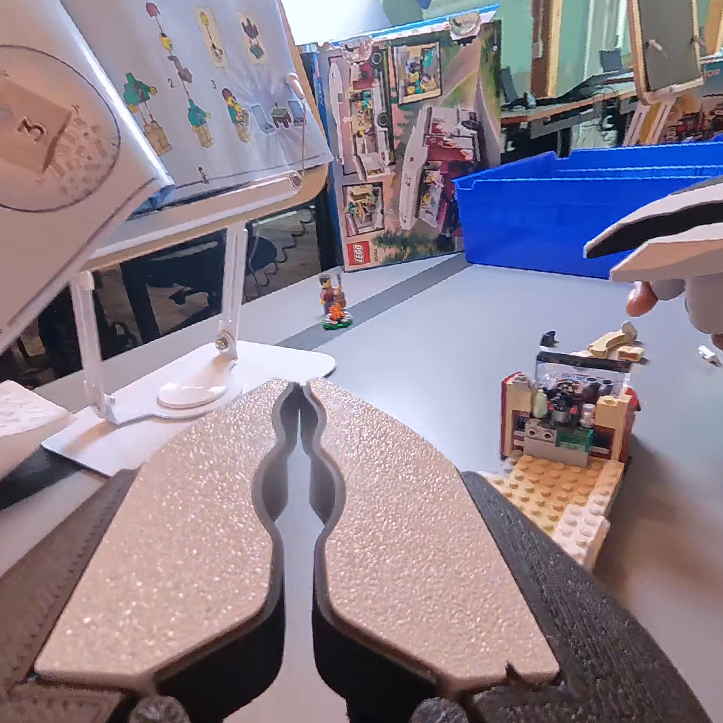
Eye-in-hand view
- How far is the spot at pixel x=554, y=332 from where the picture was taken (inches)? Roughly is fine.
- About 19 inches.
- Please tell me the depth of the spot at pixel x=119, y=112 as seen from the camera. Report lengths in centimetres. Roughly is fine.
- About 30 centimetres.
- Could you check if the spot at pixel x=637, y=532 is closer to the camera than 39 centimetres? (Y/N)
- Y.
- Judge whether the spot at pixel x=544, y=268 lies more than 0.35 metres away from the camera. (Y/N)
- Y.
